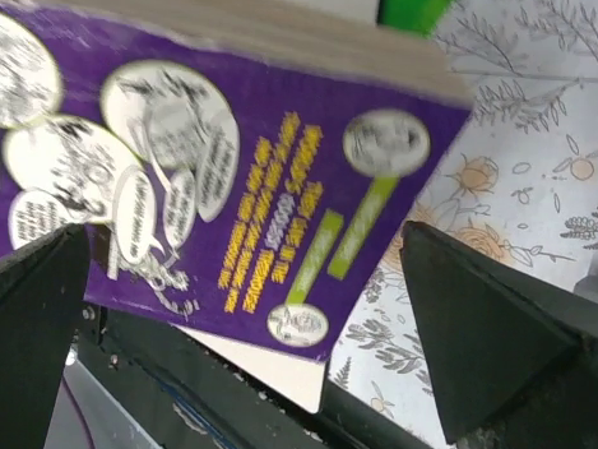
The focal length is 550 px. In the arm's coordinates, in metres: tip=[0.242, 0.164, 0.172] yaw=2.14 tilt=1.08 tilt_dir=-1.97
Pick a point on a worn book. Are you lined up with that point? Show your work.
Worn book: pixel (56, 86)
Spot straight below the gripper: (323, 217)
Error right in the image ≈ -0.040 m
Error up in the image ≈ 0.040 m
Image right, in the arm's axes = (cos(yaw), sin(yaw)) = (cos(2.14), sin(2.14)) = (-0.539, 0.842)
Image up, in the arm's axes = (-sin(yaw), cos(yaw)) = (-0.842, -0.539)
Move = error right × image right + error up × image up = -0.040 × (-0.539, 0.842) + 0.040 × (-0.842, -0.539) = (-0.012, -0.055) m
Target = tip + move = (0.242, 0.164) + (-0.012, -0.055) = (0.230, 0.109) m
Length of the move = √((-0.012)² + (-0.055)²) = 0.056 m
Lined up (within 0.02 m)? 0.056 ≥ 0.02, so no
